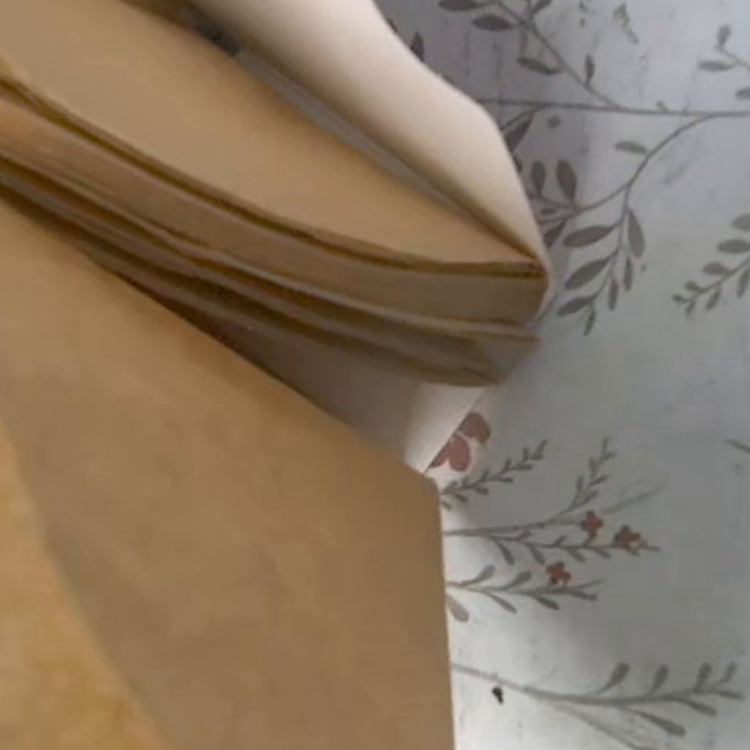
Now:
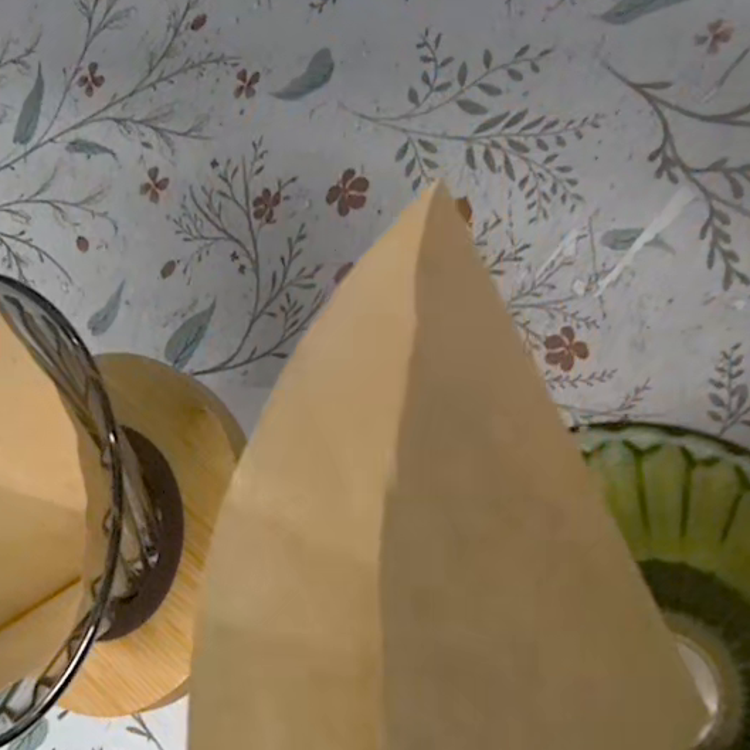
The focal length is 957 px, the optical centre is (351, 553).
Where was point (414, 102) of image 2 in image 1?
out of view
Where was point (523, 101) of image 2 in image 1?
out of view
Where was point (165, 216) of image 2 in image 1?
out of view
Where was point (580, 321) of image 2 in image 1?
out of view
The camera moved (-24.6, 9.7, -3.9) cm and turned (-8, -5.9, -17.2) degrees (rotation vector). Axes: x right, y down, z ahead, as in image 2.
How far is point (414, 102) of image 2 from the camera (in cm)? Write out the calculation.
Same point in image 1: out of view, so can't triangulate
Depth ≈ 35.1 cm
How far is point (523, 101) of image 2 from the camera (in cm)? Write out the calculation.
Same point in image 1: out of view, so can't triangulate
Depth ≈ 33.3 cm
